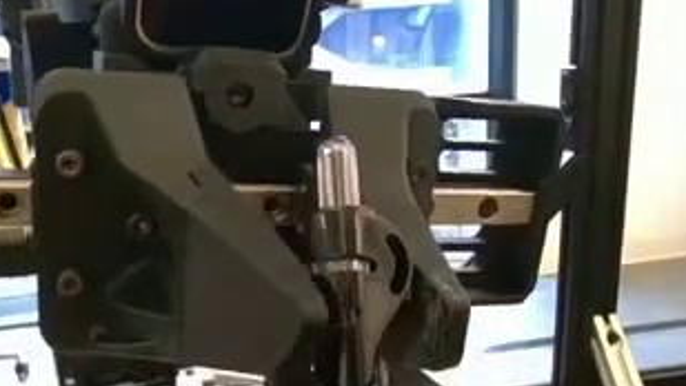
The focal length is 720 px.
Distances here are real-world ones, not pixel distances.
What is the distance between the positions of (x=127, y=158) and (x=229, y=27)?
0.159 feet

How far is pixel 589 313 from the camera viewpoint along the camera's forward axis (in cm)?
53.3

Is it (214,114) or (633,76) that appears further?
(633,76)

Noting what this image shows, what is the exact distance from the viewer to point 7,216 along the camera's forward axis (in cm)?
15.9

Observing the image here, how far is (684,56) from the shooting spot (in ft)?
10.031

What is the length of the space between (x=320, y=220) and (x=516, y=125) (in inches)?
3.44

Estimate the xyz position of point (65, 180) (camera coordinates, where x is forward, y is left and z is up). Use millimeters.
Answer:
(153, 60, 3)

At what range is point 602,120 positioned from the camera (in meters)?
0.501

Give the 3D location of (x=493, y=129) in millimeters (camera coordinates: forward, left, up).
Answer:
(204, -41, 17)

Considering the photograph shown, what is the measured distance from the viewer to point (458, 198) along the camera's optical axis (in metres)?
0.196

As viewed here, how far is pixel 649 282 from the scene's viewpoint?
2.955m

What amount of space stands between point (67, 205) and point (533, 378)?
20.33 inches

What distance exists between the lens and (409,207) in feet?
0.531

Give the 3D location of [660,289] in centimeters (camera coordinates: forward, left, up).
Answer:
(286.9, -122.5, -38.3)

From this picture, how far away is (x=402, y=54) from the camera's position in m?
2.988

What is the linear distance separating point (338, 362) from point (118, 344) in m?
0.060

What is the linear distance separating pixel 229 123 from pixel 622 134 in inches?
15.30

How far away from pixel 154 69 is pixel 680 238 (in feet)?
10.976

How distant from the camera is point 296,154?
7.43 inches
